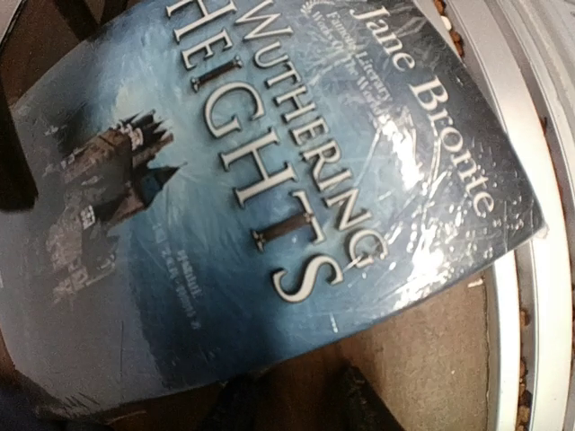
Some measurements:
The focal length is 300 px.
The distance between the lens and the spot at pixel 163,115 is 85 millimeters.
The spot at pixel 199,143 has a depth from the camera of 82 millimeters.
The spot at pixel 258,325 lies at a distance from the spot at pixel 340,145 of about 52 millimeters.
